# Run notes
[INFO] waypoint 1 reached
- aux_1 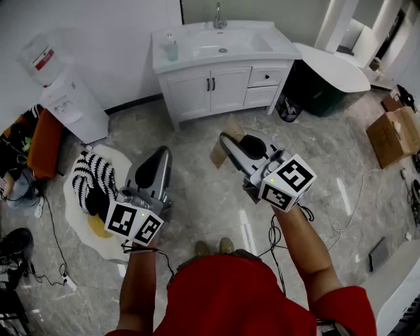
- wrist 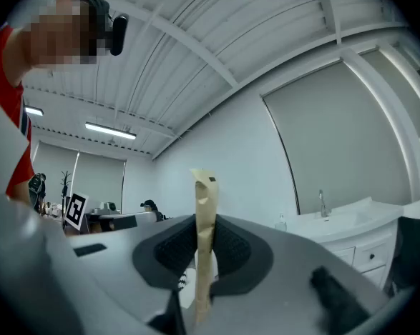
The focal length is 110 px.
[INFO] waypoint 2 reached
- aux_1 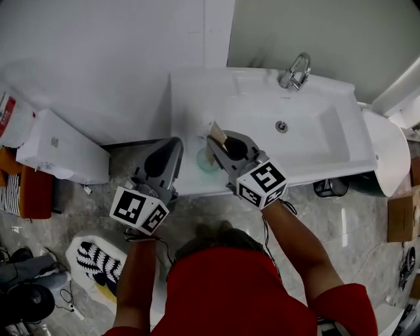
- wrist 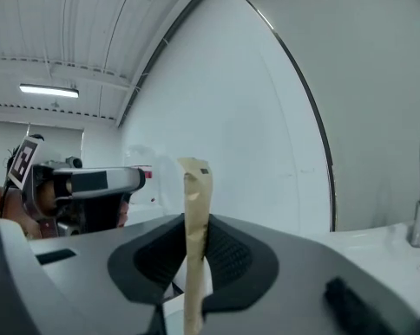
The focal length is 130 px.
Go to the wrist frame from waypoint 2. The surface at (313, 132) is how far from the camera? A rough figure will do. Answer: 35 cm
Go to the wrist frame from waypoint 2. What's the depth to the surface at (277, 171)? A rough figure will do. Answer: 45 cm
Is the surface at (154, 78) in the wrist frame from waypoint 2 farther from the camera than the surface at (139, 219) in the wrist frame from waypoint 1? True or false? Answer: true
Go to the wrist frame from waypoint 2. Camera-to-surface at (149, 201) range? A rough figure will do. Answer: 101 cm
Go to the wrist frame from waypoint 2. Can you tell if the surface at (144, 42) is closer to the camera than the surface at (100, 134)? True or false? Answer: true
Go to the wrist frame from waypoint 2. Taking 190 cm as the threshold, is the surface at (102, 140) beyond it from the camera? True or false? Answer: true
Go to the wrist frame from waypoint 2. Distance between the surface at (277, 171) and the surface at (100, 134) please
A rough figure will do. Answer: 417 cm
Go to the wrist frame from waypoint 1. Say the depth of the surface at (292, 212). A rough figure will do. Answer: 93 cm
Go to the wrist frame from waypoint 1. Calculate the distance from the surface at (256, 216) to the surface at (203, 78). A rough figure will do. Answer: 215 cm
